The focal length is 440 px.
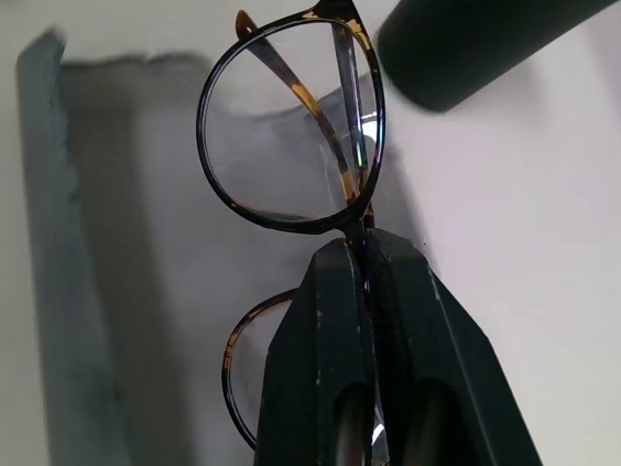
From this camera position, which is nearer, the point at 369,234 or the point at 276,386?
the point at 276,386

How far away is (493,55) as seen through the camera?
0.630ft

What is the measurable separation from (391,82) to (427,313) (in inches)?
7.20

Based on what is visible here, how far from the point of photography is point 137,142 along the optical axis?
0.136m

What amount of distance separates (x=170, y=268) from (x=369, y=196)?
0.066 meters

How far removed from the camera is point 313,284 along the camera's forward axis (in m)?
0.074

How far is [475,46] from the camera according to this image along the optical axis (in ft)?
0.621

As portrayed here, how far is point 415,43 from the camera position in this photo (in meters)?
0.203

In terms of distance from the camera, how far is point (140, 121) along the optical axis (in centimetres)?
13.8

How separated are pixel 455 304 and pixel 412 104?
0.180m

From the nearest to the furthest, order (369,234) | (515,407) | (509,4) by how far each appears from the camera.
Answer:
(515,407) < (369,234) < (509,4)

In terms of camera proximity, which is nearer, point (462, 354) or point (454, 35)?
point (462, 354)

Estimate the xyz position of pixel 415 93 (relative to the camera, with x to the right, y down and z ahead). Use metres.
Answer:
(0.054, -0.072, 0.221)

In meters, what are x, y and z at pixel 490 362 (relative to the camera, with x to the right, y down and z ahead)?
(0.026, 0.019, 0.062)

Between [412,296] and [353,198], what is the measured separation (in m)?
0.035

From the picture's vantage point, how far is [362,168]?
0.100 meters

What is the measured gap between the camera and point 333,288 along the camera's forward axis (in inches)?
2.82

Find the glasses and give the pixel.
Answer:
(291,144)
